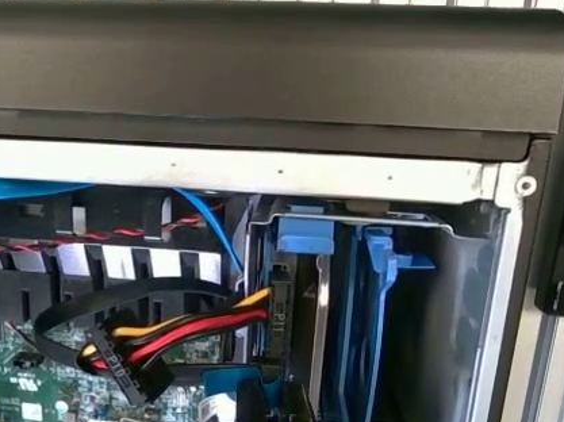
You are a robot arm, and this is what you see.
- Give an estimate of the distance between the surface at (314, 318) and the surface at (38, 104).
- 10.2 centimeters
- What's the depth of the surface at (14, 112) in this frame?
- 14.0 centimeters
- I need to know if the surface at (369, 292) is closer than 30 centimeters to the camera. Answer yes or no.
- yes
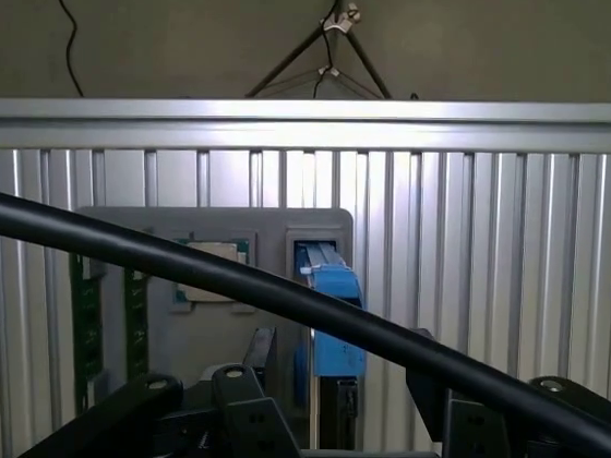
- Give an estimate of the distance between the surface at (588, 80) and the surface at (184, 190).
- 129.5 centimeters
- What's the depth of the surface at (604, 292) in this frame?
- 32.9 centimeters
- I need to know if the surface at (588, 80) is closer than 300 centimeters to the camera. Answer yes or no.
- yes
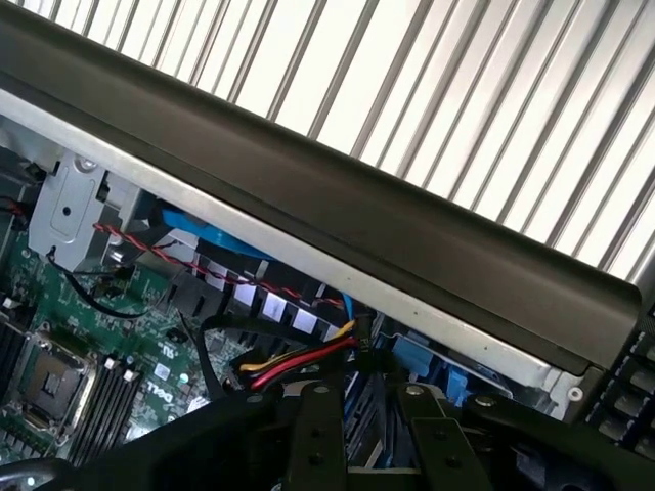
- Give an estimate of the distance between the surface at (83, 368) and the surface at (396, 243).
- 34.6 centimeters
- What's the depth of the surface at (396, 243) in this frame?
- 15.1 centimeters
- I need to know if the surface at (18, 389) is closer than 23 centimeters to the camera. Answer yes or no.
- no
